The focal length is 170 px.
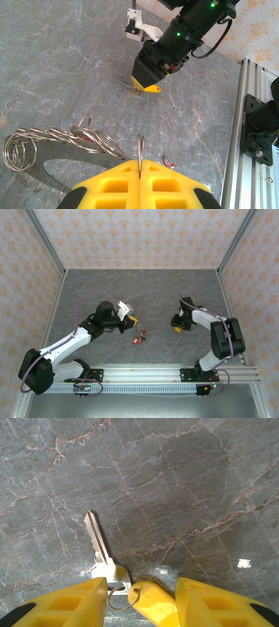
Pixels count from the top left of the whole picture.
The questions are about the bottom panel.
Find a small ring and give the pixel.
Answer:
[120,596]

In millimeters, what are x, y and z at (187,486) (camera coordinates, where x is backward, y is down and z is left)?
(-75, -15, -21)

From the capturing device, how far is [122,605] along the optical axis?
0.352 feet

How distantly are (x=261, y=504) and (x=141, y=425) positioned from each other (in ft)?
0.198

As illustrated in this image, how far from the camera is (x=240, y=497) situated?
71 millimetres

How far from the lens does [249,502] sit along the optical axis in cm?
7.1

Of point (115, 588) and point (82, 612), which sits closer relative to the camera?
point (82, 612)

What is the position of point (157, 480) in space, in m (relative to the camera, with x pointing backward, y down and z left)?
(-0.078, -0.018, -0.007)

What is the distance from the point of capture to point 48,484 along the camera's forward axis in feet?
0.309

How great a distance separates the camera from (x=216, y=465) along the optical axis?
0.229 ft

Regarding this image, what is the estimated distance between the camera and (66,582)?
0.375ft

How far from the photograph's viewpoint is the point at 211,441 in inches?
2.67

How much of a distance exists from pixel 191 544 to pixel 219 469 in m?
0.036

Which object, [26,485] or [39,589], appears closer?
[26,485]

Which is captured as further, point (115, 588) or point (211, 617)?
point (115, 588)

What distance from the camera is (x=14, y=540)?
0.378 feet

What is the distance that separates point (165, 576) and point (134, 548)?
0.075 feet

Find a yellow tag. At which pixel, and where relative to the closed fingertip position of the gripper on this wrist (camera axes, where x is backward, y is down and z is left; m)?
[152,603], offset (-0.004, 0.012, -0.006)

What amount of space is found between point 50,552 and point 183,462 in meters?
0.097
